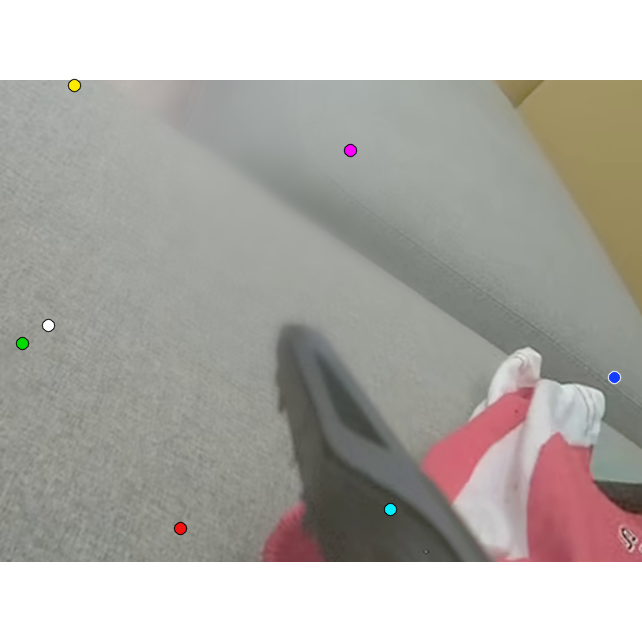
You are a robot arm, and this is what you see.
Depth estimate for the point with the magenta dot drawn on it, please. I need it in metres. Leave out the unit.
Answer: 0.697
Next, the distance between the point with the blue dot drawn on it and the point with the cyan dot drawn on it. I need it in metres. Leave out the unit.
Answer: 0.761
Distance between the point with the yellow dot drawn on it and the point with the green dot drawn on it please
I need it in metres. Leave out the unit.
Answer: 0.214
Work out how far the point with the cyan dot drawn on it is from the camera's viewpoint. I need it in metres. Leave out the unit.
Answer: 0.079
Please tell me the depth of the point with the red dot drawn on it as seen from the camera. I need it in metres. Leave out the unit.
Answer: 0.213
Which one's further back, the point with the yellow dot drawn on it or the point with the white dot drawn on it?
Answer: point with the yellow dot drawn on it
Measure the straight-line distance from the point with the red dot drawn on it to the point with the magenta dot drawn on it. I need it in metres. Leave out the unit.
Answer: 0.536
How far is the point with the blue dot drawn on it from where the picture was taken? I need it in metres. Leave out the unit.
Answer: 0.789
